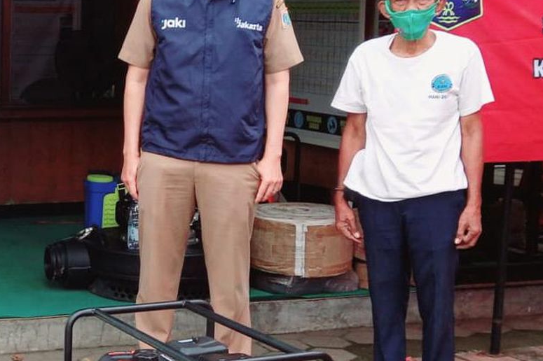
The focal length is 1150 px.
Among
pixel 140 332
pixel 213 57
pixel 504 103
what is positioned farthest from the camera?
pixel 504 103

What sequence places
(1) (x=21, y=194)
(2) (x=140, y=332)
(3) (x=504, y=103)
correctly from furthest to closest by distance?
(1) (x=21, y=194) > (3) (x=504, y=103) > (2) (x=140, y=332)

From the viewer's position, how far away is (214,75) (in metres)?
4.59

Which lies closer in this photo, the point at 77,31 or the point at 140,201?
the point at 140,201

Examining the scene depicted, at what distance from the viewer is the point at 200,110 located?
4.60 meters

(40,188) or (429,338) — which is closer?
(429,338)

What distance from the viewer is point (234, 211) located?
4693 millimetres

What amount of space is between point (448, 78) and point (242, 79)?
32.5 inches

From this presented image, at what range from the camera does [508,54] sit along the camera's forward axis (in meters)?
5.80

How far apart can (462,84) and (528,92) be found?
1349 millimetres

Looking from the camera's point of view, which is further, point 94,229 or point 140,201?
point 94,229

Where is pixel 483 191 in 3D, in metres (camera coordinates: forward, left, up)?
(7.90, -1.46, -0.07)

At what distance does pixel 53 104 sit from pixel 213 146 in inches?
173

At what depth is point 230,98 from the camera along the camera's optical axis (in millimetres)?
4607

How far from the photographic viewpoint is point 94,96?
897 centimetres

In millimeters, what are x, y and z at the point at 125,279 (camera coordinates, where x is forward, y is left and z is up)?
(6290, 800, -541)

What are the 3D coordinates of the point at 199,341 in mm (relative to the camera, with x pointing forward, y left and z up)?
(3405, 213, -475)

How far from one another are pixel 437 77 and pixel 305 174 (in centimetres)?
389

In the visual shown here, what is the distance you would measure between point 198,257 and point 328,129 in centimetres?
174

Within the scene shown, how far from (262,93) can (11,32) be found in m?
4.43

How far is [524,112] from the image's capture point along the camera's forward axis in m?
5.88

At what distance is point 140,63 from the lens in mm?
4695

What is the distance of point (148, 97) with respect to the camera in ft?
15.5
